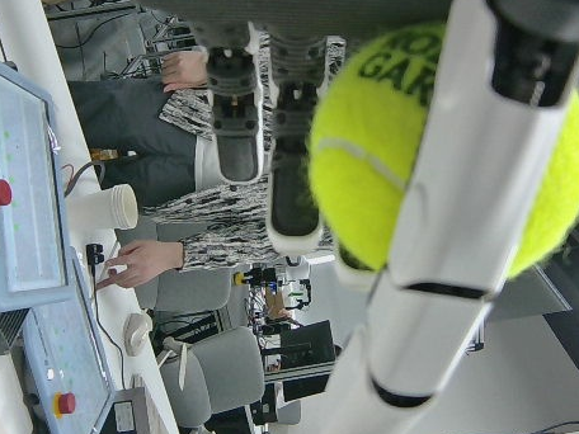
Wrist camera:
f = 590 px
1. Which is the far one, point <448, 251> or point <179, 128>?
point <179, 128>
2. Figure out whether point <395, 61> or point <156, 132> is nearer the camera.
point <395, 61>
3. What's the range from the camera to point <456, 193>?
roughly 7.7 centimeters
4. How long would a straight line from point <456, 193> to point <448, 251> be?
roughly 0.9 centimeters
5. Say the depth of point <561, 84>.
roughly 6.9 centimeters
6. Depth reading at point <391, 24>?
roughly 9.4 centimeters
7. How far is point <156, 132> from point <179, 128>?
roughly 5.4 centimeters
